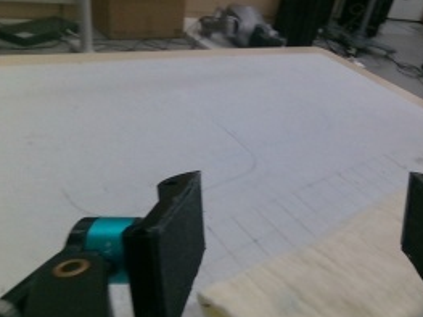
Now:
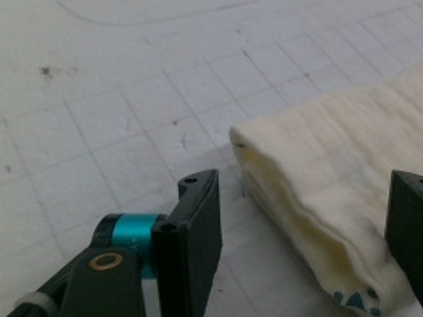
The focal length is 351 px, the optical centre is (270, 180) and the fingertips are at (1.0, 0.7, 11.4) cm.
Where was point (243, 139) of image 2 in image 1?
[208, 301]
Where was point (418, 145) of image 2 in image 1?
[334, 282]
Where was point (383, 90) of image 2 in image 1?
[306, 251]
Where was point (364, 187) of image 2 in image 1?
[297, 314]
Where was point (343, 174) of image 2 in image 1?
[281, 309]
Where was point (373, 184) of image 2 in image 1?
[304, 311]
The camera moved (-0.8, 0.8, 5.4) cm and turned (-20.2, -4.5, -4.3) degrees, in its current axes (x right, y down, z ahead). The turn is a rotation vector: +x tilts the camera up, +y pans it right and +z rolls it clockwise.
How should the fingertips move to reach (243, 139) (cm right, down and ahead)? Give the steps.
Match in image 1: (208, 301)
Lens distortion: small
Without the rotation = (208, 301) rotated by (20.2, 4.5, 4.3) degrees = (235, 169)
Disparity in y = 169 − 139 = 30 px
Pixels from centre = 169 − 180 = -11 px
Depth = (focal length × move down − pixels from centre × move ahead) / disparity = (351 × 0.8 − (-11) × 5.4) / 30 = (280.8 − (-59.4)) / 30 = 340.2 / 30 = 11.3 cm
Right of the camera = (x − centre x) × depth / focal length = (243 − 270) × 11.3 / 351 = -0.9 cm
Down from the camera = (y − centre y) × depth / focal length = (139 − 180) × 11.3 / 351 = -1.3 cm
From the fingertips = (right, down, depth) − fingertips = (-0.9, -1.3, 11.3) − (1.0, 0.7, 11.4) = (-1.9, -2.0, -0.1) cm
Between the fingers? no
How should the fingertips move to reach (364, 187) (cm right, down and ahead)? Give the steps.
Match in image 1: (297, 314)
Lens distortion: small
Without the rotation = (297, 314) rotated by (20.2, 4.5, 4.3) degrees = (317, 187)
Disparity in x = 317 − 364 = -47 px
Pixels from centre = 317 − 270 = 47 px
Depth = (focal length × move right − pixels from centre × move ahead) / disparity = (351 × (-0.8) − 47 × 5.4) / (-47) = (-280.8 − 253.8) / (-47) = -534.6 / (-47) = 11.4 cm
Right of the camera = (x − centre x) × depth / focal length = (364 − 270) × 11.4 / 351 = 3.1 cm
Down from the camera = (y − centre y) × depth / focal length = (187 − 180) × 11.4 / 351 = 0.2 cm
From the fingertips = (right, down, depth) − fingertips = (3.1, 0.2, 11.4) − (1.0, 0.7, 11.4) = (2.1, -0.5, 0.0) cm
Between the fingers? maybe
